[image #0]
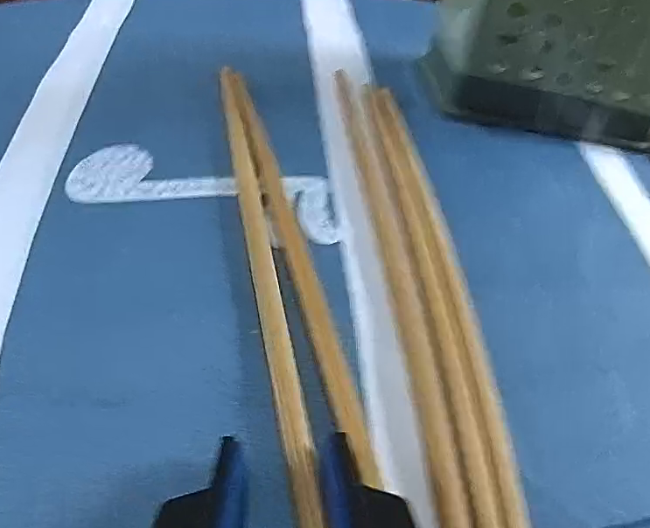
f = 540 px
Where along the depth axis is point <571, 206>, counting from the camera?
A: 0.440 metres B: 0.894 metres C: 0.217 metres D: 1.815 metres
C
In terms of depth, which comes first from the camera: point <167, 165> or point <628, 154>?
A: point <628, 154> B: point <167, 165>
B
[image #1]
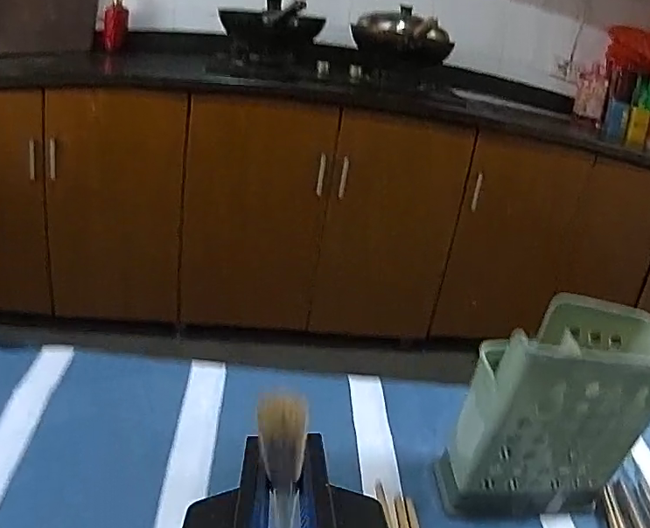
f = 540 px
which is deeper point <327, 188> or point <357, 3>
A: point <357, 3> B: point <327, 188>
A
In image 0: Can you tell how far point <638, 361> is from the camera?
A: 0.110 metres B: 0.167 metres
B
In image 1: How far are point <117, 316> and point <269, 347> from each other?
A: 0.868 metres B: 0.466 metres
B
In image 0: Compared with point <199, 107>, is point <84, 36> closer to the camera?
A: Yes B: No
B
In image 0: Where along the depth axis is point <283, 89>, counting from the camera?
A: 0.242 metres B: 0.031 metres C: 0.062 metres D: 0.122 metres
A
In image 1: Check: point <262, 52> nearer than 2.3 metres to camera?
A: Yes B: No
A
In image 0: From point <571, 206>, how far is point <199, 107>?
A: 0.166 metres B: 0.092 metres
A
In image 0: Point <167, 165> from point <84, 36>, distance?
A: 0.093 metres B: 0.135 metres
B
